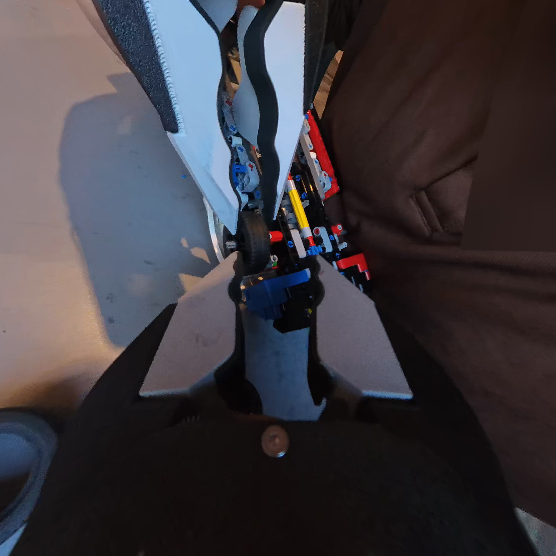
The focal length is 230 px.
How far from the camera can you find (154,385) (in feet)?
0.211

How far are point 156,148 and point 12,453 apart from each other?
0.209 m

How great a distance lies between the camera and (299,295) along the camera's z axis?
0.503 ft

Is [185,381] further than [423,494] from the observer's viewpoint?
Yes

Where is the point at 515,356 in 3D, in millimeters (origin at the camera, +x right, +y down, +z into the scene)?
(140, 46, 137)

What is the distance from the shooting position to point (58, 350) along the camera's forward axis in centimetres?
11.6

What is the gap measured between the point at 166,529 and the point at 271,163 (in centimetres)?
14.7

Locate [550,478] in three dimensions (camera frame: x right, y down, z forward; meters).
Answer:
(0.156, 0.115, 0.134)

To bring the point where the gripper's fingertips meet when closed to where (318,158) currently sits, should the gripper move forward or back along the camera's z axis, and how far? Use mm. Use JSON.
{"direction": "forward", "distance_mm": 65}

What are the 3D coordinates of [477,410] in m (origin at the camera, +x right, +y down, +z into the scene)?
(0.134, 0.089, 0.156)

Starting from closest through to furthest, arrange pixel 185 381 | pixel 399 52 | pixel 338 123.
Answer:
pixel 185 381 < pixel 399 52 < pixel 338 123

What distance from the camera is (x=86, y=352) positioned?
121 mm

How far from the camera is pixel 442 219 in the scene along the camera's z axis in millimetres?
143

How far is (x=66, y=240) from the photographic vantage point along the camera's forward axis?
0.136 metres

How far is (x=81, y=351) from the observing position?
120 mm

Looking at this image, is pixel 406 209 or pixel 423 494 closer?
pixel 423 494

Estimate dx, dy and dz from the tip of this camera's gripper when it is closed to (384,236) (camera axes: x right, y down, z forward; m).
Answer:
(0.083, -0.017, 0.029)

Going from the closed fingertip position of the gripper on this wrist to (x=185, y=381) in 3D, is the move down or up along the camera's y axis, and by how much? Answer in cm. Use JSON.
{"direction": "down", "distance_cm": 4.4}

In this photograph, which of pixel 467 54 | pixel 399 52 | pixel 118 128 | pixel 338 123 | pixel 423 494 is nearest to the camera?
pixel 423 494

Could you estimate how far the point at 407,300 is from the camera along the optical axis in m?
0.179

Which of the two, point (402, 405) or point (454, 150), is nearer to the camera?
point (402, 405)

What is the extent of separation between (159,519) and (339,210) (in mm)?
224

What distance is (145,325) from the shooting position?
0.461 feet

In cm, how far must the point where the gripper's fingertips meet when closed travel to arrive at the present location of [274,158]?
5.7

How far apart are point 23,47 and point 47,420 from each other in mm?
256

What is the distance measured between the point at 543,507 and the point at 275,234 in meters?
0.231
